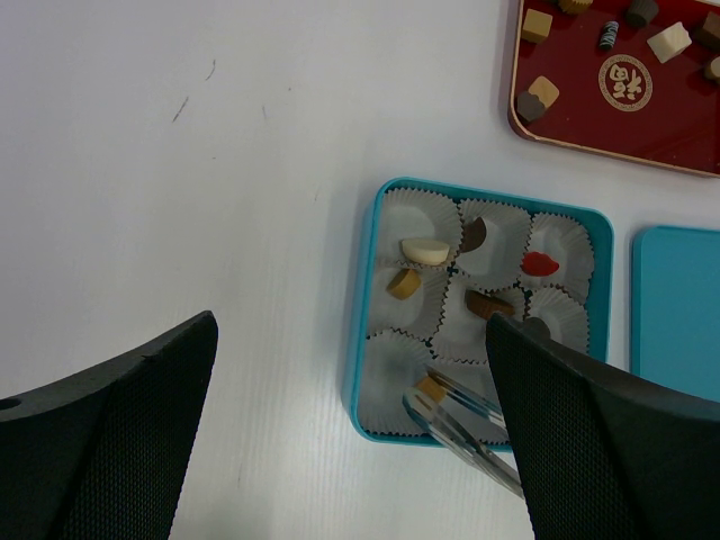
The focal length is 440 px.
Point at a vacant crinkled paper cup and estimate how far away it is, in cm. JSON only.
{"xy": [491, 264], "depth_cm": 36.7}
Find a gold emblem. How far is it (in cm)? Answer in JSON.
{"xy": [623, 78], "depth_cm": 40.3}
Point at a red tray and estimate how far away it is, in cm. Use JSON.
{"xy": [668, 126], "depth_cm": 40.6}
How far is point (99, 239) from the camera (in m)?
0.327
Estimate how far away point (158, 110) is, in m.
0.342
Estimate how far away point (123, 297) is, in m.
0.326
